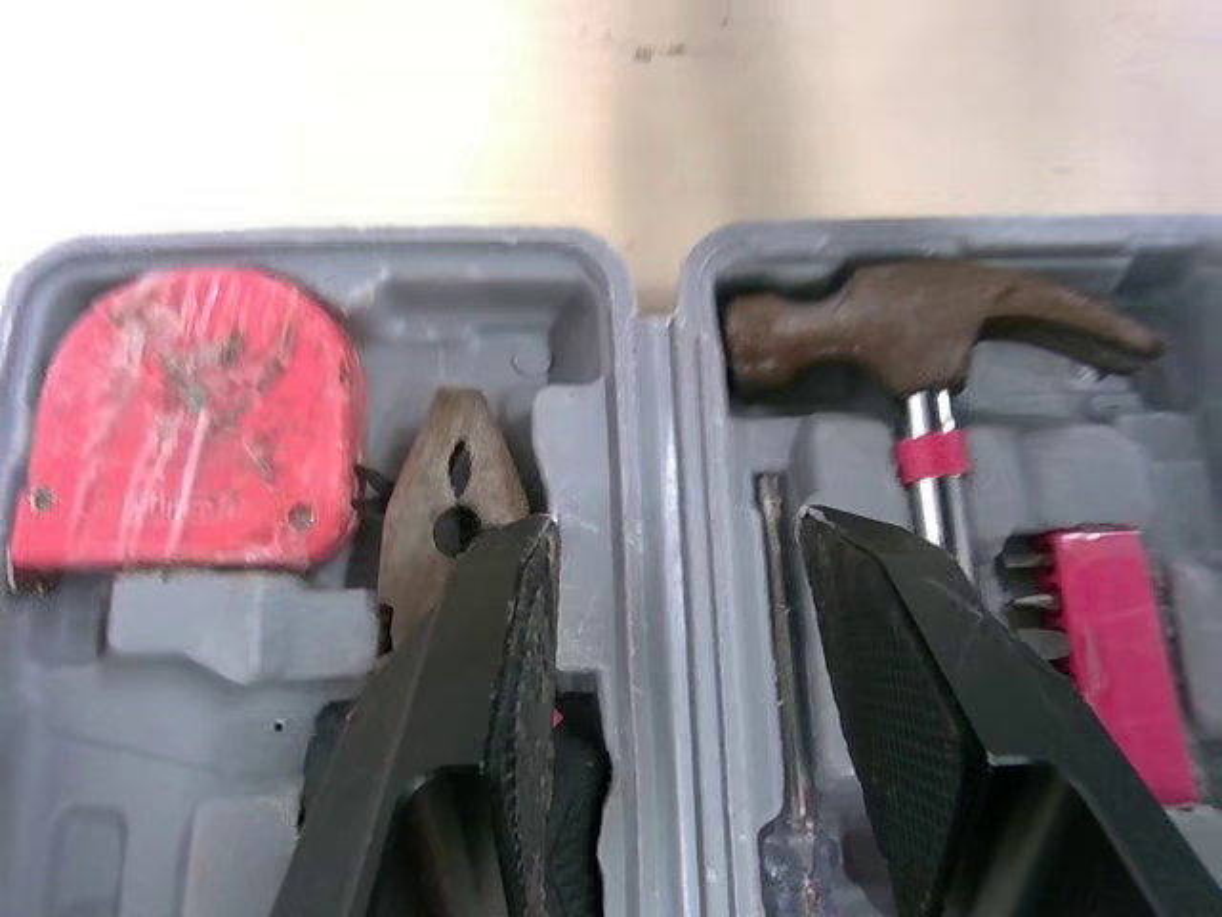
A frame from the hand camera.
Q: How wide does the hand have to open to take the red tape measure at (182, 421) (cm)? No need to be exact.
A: 6cm
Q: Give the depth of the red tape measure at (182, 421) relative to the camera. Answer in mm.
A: 132mm
